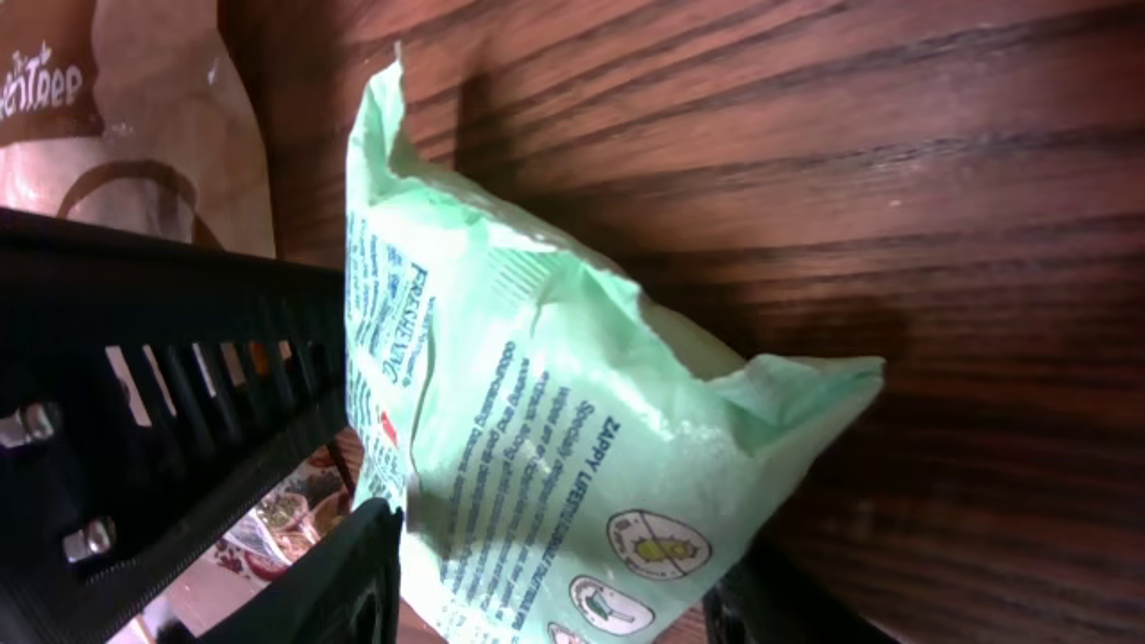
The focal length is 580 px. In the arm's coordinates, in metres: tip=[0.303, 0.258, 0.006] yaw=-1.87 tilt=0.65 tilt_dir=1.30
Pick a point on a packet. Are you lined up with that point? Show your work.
Packet: at (591, 449)
Going straight down, the gripper lands at: (566, 532)
Gap right in the image ≈ 0.012 m
Gap up in the image ≈ 0.029 m
Image right, in the arm's axes = (cos(yaw), sin(yaw)) = (cos(-1.87), sin(-1.87)) = (-0.295, -0.956)
Image up, in the arm's axes = (-sin(yaw), cos(yaw)) = (0.956, -0.295)
Move = gap right * image right + gap up * image up = 0.012 * (-0.295, -0.956) + 0.029 * (0.956, -0.295) = (0.024, -0.020) m
Target = tip + move = (0.303, 0.258) + (0.024, -0.020) = (0.327, 0.238) m
Length of the move = sqrt(0.024^2 + (-0.020)^2) = 0.031 m
Lined up (within 0.02 m)? 0.031 >= 0.02, so no
